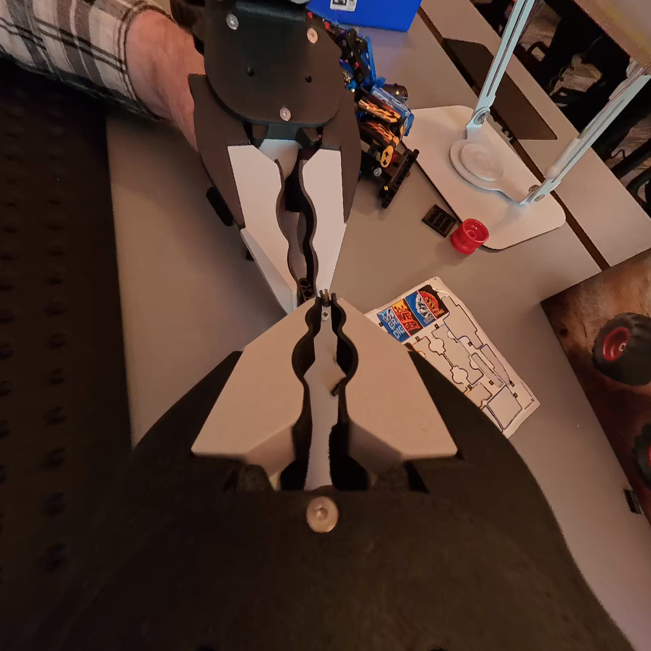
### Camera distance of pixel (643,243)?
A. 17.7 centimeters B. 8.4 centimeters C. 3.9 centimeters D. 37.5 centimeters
D

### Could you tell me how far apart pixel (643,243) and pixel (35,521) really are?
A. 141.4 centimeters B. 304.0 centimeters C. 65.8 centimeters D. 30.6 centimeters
C

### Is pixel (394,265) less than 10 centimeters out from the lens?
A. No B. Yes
A

